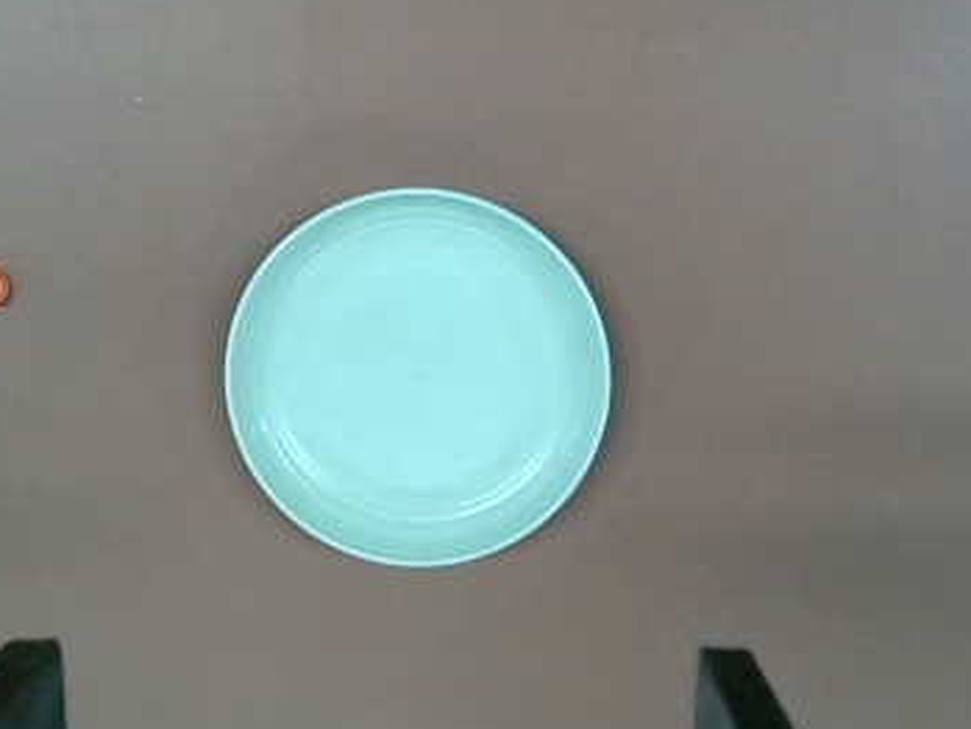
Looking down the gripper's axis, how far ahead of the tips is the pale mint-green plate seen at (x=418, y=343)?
16.0in
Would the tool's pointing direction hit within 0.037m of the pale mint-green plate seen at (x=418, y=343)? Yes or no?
yes
